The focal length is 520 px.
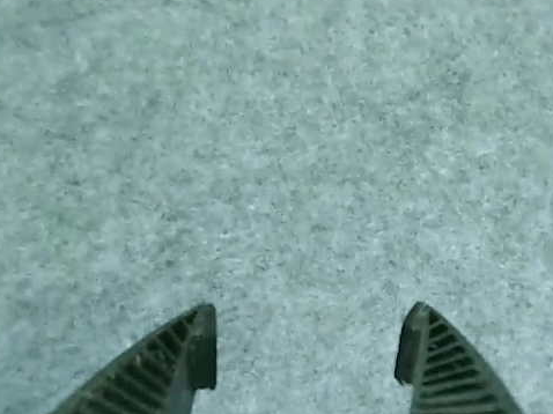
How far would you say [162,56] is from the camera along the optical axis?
0.184 metres

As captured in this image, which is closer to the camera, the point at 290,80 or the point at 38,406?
the point at 38,406

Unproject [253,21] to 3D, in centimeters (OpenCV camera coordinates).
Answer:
(-0.9, -7.0, 19.8)

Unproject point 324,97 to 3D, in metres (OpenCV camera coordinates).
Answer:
(0.018, -0.041, 0.197)

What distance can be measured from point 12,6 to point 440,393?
174 millimetres

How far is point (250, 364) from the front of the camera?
16.0cm

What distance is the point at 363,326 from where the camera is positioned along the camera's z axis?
17.4 centimetres

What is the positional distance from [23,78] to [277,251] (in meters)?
0.100

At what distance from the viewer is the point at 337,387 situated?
0.165m

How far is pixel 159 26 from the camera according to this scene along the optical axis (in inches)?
7.36

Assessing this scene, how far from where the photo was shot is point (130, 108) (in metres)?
0.174

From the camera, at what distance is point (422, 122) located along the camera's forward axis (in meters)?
0.206

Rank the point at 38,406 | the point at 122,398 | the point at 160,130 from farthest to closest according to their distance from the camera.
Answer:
the point at 160,130
the point at 38,406
the point at 122,398

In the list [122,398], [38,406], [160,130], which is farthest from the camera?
[160,130]

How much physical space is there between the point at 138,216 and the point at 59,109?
0.144ft

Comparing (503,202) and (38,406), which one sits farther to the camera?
(503,202)

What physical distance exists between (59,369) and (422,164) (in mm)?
143

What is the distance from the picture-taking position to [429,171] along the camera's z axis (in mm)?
200

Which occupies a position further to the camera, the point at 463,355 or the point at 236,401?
the point at 236,401

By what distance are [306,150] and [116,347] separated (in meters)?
0.092

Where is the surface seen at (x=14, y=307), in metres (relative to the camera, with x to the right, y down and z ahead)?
(-0.075, 0.029, 0.147)

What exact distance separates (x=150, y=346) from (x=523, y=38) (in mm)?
213

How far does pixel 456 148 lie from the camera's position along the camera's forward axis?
0.678 feet
